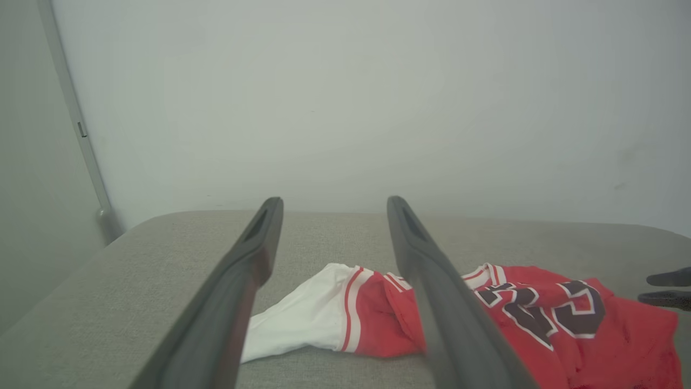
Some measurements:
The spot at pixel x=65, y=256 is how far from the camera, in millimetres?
Approximately 550 millimetres
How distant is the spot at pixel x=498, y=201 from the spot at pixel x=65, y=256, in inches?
Approximately 41.2 inches
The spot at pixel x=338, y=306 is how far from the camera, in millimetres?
Approximately 247 millimetres
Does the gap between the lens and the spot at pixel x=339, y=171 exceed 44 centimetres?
Yes
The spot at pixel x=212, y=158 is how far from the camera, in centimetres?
Approximately 63.1 centimetres
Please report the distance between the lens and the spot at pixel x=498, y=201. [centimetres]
Approximately 70.0 centimetres
